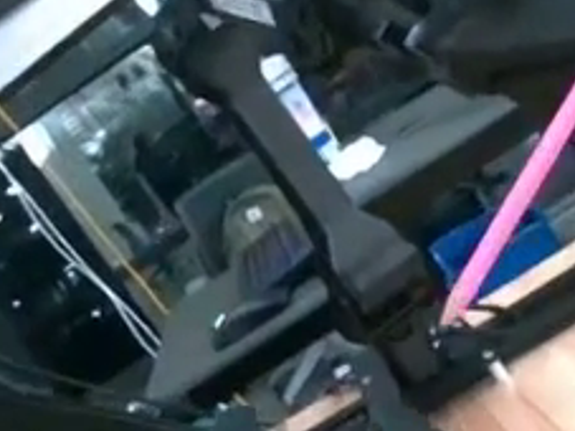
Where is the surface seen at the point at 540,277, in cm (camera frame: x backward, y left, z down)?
(-88.7, -26.7, 6.7)

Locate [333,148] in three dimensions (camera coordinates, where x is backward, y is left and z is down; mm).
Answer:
(-1450, -77, -114)

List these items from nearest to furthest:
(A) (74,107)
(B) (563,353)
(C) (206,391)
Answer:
(B) (563,353) < (C) (206,391) < (A) (74,107)

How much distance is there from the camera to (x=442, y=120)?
128.7 cm

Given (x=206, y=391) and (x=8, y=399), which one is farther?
(x=206, y=391)

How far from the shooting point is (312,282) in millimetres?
1155

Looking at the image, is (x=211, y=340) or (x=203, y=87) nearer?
(x=203, y=87)

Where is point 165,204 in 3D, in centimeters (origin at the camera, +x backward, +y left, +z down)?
(-393.1, 58.6, -5.1)

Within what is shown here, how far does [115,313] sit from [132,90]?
105.0cm

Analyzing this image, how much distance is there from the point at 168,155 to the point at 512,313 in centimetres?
324.9

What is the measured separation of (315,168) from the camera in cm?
73.2

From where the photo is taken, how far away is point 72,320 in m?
3.737

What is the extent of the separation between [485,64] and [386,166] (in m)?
0.878

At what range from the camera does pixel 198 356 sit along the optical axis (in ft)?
3.847

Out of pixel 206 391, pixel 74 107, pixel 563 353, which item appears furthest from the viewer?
pixel 74 107

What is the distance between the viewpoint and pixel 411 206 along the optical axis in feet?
3.609

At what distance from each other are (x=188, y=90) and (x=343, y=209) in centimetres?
16.9

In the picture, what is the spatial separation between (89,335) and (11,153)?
93.0 centimetres

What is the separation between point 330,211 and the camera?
73.1 centimetres

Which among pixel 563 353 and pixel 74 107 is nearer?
pixel 563 353

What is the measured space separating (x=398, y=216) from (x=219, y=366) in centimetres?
31.2

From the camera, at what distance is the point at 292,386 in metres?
1.099

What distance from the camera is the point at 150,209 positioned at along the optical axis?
12.869 ft
